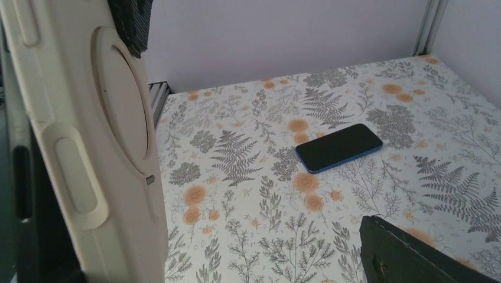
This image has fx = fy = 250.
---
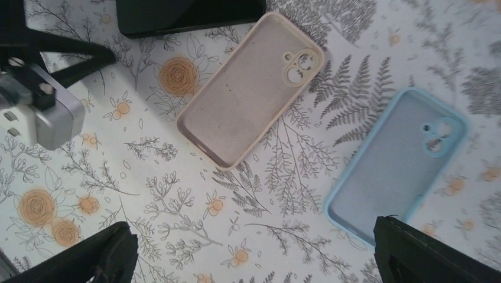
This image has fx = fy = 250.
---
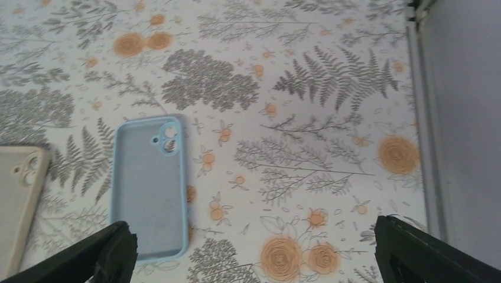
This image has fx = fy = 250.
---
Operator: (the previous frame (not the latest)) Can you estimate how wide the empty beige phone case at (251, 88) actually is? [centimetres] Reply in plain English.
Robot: Maybe 7.8 cm.
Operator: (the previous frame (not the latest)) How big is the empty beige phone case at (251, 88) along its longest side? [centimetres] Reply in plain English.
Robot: I make the empty beige phone case at (251, 88) about 15.3 cm.
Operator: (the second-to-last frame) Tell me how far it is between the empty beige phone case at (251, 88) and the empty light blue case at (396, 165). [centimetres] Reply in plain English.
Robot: I get 16.1 cm.
